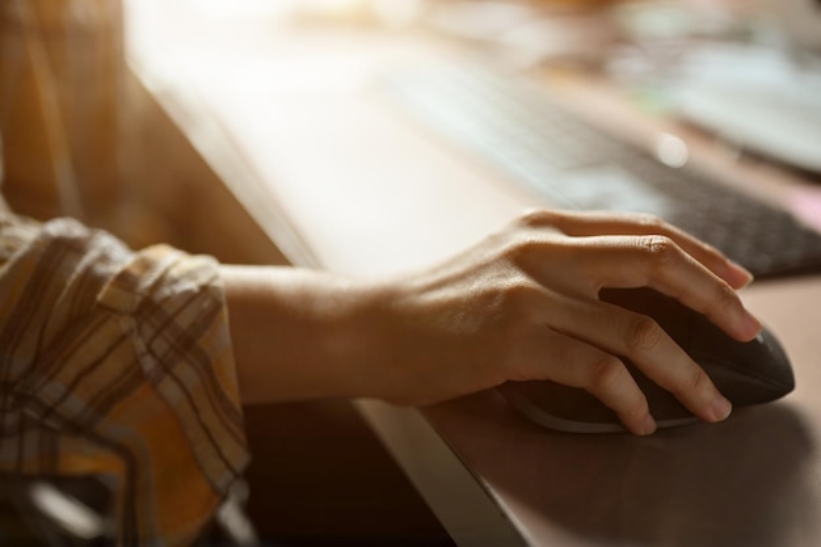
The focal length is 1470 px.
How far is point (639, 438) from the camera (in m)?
0.54
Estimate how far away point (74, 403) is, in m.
0.61
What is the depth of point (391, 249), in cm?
69.8
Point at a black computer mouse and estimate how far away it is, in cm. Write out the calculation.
Pixel: (690, 333)
Edge pixels: (509, 402), (782, 349)
Size in pixels = √((782 - 509)² + (402 - 349)²) = 278 px
Real size ≈ 10.5 cm
Distance from the camera = focal length · real size / size in pixels = 1470 · 10.5 / 278 = 55.5 cm
